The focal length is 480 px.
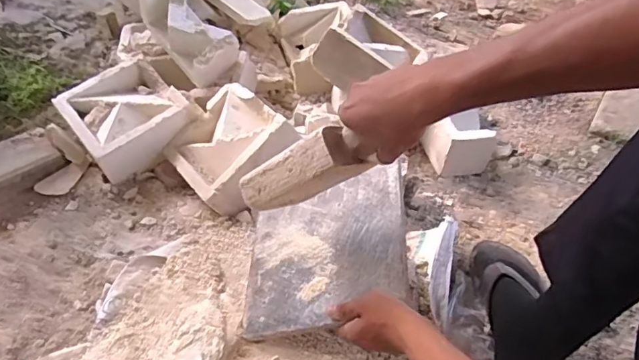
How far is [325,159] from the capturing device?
1.682 feet

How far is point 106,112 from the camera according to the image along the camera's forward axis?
0.937 metres

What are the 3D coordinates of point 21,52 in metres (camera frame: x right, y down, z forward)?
(-0.773, -0.329, 1.263)

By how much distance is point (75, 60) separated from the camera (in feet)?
4.129

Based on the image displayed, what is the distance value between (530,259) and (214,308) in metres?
0.533

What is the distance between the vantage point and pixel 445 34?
5.251 ft

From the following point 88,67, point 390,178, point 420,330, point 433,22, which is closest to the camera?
point 420,330

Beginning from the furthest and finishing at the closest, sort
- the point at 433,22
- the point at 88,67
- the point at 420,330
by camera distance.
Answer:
the point at 433,22 → the point at 88,67 → the point at 420,330

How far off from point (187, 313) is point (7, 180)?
1.524 feet

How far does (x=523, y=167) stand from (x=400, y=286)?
52.7 centimetres

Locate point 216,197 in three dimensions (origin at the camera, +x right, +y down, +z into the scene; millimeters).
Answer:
(-177, 31, 828)

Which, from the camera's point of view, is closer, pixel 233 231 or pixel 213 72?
pixel 233 231

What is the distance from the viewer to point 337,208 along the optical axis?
714mm

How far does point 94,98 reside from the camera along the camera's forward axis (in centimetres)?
95.5

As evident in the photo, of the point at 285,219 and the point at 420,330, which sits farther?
the point at 285,219

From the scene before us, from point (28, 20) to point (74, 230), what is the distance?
833mm

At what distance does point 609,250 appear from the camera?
55.5 centimetres

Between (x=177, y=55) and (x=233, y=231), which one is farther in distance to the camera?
(x=177, y=55)

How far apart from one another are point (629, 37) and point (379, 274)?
1.234 feet

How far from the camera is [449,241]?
78.0 cm

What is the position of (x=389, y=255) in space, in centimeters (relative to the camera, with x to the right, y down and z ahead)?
(9.0, 9.8, 61.9)

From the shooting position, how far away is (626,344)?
2.324 ft

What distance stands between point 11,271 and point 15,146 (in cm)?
25.1
